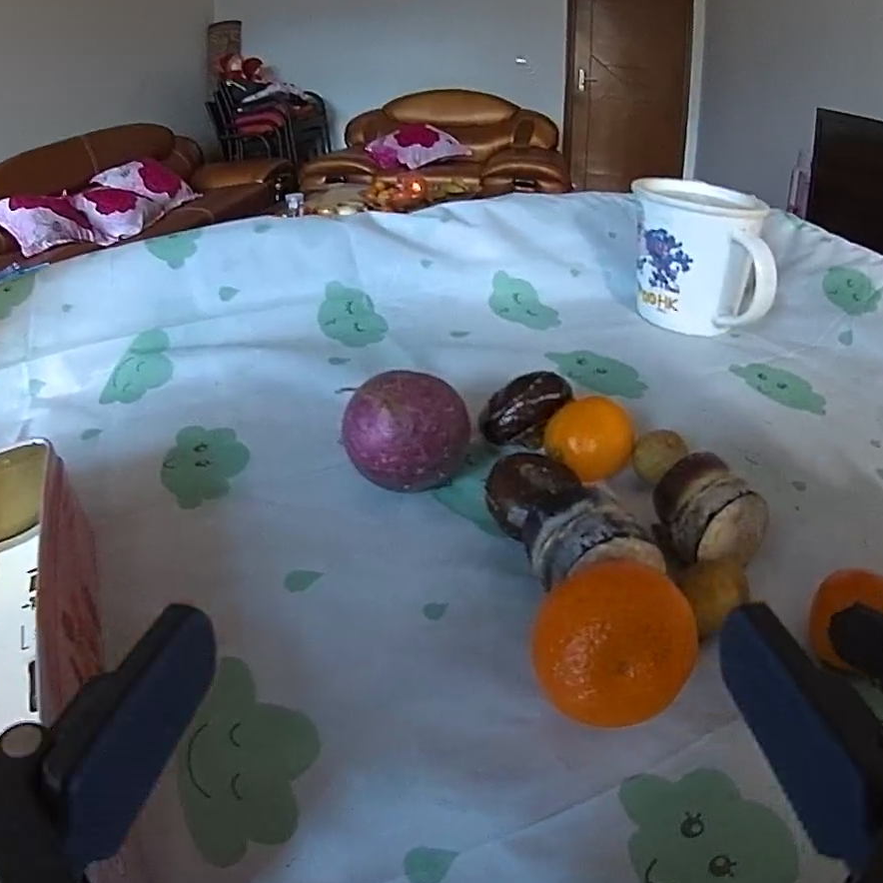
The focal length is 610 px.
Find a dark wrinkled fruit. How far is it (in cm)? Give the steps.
Pixel: (518, 412)
Edge pixels: (496, 446), (550, 371)
Span in the image = sqrt((550 - 496)^2 + (446 - 371)^2) = 92 px
Actual span ≈ 4.1 cm
Distance = focal length * actual span / span in the image = 610 * 4.1 / 92 = 27.2 cm
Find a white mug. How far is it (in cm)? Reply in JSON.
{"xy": [701, 249], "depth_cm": 36.5}
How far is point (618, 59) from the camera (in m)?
3.531
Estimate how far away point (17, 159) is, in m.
2.022
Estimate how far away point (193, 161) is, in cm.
315.9
